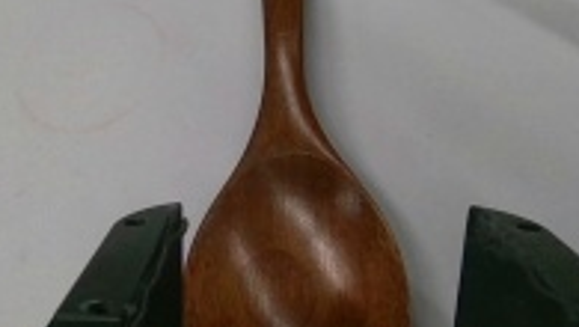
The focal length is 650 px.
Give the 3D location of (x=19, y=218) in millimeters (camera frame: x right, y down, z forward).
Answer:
(-61, 12, 141)

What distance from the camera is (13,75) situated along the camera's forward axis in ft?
0.531

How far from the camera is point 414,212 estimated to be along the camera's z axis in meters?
0.130

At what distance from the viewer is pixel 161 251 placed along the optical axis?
0.083 meters

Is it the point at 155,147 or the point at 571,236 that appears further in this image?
the point at 155,147

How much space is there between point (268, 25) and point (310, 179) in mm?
57

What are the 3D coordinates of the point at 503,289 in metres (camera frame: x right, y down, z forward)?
(0.027, 0.016, 0.083)

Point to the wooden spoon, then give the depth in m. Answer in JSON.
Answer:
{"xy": [298, 295], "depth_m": 0.108}

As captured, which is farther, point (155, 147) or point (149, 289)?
point (155, 147)

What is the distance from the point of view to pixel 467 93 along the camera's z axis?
140 millimetres

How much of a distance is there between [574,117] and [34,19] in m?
0.133

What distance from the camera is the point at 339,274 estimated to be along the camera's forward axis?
0.099 meters

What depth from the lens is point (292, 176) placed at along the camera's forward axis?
0.104 m

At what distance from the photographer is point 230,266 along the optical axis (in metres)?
0.099

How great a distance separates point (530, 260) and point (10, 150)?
12.0 cm

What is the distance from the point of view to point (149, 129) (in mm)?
146

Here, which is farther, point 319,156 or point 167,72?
point 167,72
